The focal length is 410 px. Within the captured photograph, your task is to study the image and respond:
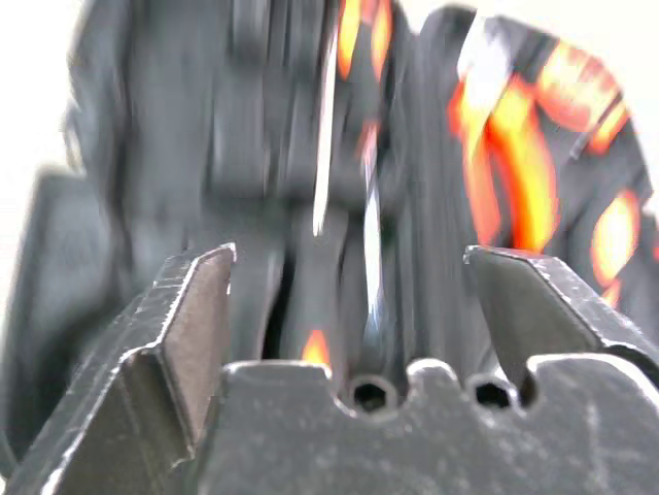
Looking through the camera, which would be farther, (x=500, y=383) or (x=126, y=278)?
(x=126, y=278)

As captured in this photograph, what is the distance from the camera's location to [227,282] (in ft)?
0.28

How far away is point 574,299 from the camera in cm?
6.1

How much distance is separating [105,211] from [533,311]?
0.405 feet

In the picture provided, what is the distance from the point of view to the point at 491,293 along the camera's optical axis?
0.09 metres

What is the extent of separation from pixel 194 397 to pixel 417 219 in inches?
4.57

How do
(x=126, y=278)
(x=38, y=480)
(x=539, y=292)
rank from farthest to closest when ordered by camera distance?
(x=126, y=278) → (x=539, y=292) → (x=38, y=480)

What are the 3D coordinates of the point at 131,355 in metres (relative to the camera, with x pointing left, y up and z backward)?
(0.024, -0.014, -0.050)

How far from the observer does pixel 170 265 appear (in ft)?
0.24

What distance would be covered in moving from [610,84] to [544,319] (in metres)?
0.20

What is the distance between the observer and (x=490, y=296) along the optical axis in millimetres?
86

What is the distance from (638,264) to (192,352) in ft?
0.60

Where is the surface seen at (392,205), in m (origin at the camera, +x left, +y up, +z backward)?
(-0.027, 0.015, -0.159)

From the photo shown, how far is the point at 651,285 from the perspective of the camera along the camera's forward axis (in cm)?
16.8

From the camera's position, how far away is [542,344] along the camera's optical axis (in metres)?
0.07

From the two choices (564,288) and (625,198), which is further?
(625,198)

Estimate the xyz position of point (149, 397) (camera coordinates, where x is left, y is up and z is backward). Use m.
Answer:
(0.023, -0.020, -0.053)

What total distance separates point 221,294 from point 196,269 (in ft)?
0.04

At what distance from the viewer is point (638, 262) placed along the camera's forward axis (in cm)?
16.6

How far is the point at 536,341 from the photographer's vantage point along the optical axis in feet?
0.22

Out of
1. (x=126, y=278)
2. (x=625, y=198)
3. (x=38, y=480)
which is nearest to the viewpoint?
(x=38, y=480)

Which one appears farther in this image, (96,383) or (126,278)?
(126,278)

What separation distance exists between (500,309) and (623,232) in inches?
4.99
